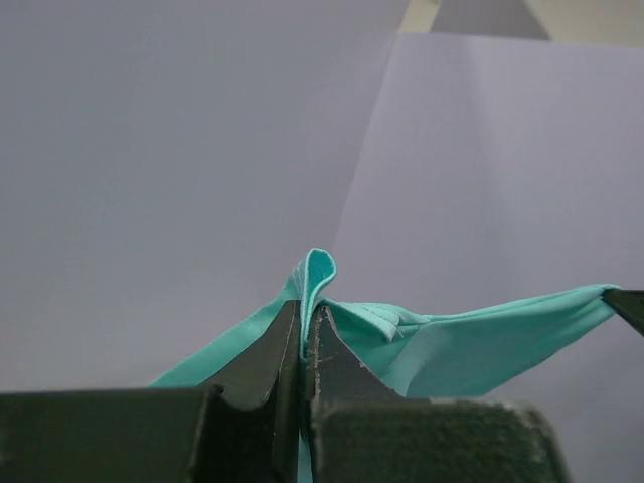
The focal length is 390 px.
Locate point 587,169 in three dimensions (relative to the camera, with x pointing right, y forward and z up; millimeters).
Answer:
(484, 727, 141)

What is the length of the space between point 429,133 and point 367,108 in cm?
17.4

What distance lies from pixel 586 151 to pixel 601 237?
0.164m

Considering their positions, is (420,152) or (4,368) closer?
(4,368)

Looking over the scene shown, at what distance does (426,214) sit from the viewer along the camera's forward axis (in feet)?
3.153

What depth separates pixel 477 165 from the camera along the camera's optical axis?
2.842 feet

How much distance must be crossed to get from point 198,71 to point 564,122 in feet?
2.251

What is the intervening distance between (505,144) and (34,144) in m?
0.841

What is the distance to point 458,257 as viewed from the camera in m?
0.909

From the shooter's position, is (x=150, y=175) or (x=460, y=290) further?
(x=460, y=290)

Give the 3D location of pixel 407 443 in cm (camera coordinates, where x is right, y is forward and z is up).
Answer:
(0.6, 3.1, -1.6)

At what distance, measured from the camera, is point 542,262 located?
0.787 metres

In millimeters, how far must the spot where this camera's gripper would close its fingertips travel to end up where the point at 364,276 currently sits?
963

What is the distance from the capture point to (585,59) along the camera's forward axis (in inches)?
28.80

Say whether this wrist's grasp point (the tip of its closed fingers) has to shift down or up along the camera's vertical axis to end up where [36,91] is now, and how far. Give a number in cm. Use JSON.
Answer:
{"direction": "up", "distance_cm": 23.5}

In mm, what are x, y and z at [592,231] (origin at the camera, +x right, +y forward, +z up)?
(494, 727, 24)

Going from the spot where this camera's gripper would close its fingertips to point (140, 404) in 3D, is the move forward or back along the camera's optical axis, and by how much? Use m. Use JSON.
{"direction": "back", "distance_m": 0.115}

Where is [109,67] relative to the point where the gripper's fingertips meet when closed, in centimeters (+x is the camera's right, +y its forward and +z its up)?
(-31.9, 42.9, 28.8)

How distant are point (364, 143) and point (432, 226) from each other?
30.3 cm

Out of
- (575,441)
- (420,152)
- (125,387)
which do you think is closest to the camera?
(575,441)

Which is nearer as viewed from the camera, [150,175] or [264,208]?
[150,175]

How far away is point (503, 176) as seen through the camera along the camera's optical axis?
0.829 meters

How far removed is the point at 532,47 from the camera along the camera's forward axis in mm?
790

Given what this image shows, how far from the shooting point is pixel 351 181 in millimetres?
1088

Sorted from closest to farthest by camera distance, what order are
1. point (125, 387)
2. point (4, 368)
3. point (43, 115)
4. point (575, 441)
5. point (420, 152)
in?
point (43, 115) < point (4, 368) < point (575, 441) < point (125, 387) < point (420, 152)

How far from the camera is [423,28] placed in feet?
3.345

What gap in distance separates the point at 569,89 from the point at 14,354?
1.116 metres
